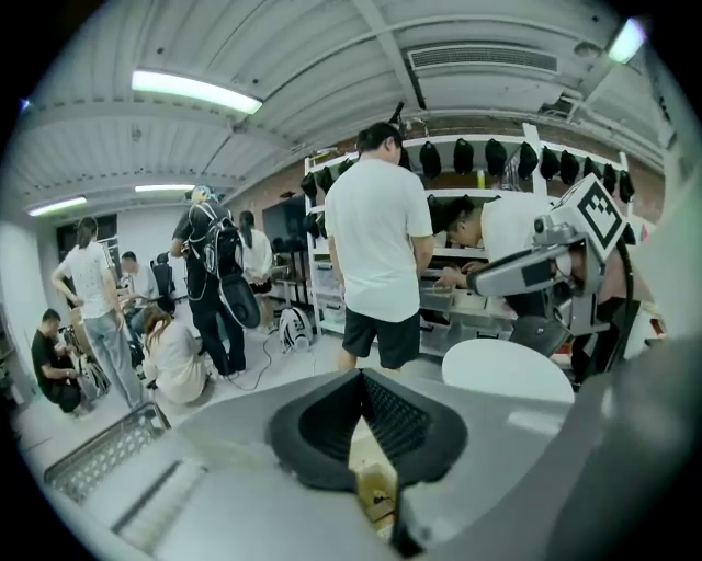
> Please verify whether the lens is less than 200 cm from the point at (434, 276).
Yes
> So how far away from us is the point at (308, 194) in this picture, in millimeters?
1530
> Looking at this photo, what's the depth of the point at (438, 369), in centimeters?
125.6
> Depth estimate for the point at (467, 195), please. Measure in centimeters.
91.7
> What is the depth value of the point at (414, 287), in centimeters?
72.2
